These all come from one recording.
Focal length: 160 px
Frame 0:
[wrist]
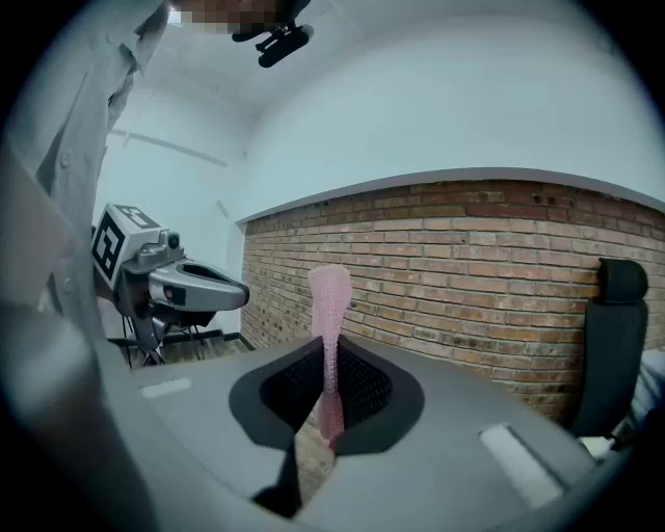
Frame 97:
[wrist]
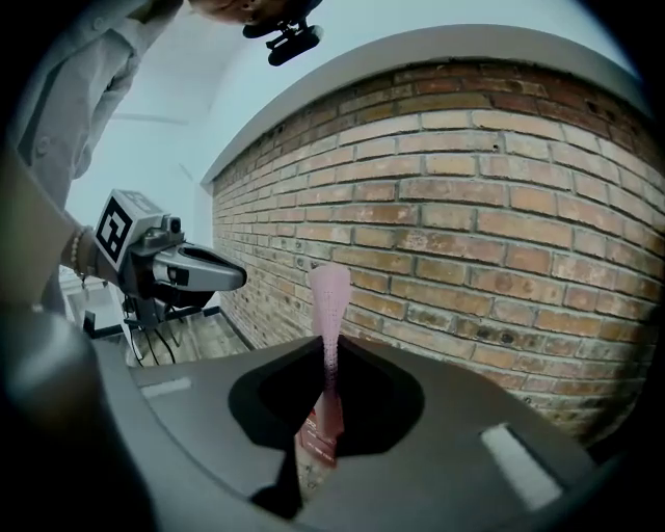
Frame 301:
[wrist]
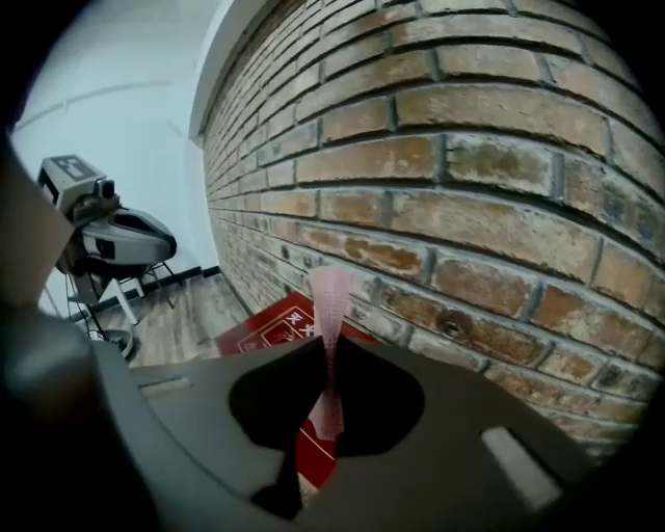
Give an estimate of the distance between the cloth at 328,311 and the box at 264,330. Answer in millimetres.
204 millimetres
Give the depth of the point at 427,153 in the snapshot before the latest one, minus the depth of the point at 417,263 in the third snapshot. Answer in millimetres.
109 millimetres
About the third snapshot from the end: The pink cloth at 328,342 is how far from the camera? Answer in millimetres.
97 millimetres
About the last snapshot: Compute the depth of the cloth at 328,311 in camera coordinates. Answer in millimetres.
98 millimetres
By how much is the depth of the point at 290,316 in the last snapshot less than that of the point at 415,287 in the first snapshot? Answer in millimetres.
352 millimetres
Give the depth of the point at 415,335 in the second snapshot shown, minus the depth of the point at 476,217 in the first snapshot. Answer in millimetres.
-133 millimetres
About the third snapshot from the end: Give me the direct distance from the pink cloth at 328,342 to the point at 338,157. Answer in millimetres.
895 millimetres
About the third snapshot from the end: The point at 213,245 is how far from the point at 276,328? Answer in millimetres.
1203 millimetres
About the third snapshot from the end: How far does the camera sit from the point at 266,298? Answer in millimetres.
1341 millimetres
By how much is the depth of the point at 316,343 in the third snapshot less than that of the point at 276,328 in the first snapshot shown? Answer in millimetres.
1126 millimetres
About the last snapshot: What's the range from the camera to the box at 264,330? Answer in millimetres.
243 millimetres
